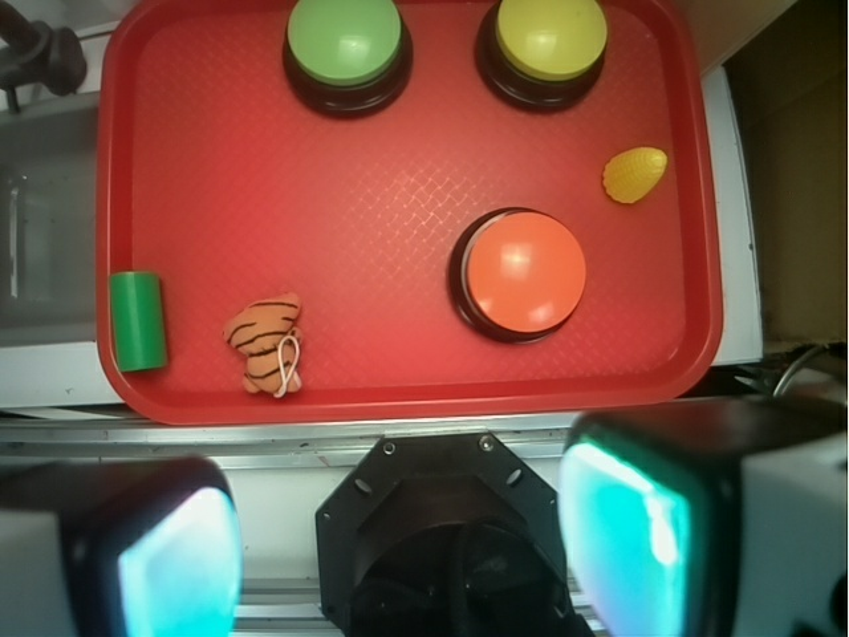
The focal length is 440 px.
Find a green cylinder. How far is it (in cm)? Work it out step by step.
Position in the image: (139, 320)
Edges: (133, 272), (142, 370)
Size in the image = √((142 - 133)² + (370 - 272)²) = 98 px
True size ≈ 6.1 cm
Depth = focal length · true size / size in the image = 440 · 6.1 / 98 = 27.4 cm
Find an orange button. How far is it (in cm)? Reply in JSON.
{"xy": [527, 272], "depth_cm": 25.2}
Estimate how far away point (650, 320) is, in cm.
28.5
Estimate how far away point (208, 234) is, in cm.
28.4
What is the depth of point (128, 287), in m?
0.262
